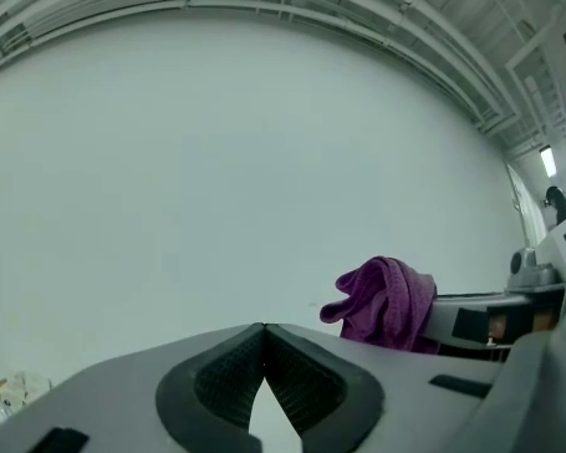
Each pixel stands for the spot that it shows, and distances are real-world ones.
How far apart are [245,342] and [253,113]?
0.69m

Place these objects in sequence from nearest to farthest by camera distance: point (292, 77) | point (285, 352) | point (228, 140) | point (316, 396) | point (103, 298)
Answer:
point (316, 396) → point (285, 352) → point (103, 298) → point (228, 140) → point (292, 77)

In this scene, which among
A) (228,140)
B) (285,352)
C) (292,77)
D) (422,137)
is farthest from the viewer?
(422,137)

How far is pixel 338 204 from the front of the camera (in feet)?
1.91

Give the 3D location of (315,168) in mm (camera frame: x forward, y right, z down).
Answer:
(595, 106, -187)

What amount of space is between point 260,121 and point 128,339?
0.76 meters

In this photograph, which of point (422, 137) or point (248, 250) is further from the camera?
point (422, 137)

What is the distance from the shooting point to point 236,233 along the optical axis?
47.8 cm

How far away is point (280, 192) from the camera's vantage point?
0.54 meters

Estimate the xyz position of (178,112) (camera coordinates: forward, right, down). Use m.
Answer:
(0.527, -0.347, -0.394)

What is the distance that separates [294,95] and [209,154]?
44.1 centimetres

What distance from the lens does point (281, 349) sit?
0.09m

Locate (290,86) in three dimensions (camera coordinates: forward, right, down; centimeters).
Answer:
(68.3, 4.2, -58.3)

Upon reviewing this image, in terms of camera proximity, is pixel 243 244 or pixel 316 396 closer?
pixel 316 396

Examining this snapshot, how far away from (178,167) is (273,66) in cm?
65.0

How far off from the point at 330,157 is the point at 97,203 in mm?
749

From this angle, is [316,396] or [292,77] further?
[292,77]

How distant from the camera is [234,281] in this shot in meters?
0.45

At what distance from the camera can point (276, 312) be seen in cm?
45.3

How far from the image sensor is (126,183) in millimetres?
428

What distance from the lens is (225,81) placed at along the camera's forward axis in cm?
61.2

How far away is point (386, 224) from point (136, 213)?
0.78 metres

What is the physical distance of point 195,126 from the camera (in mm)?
528
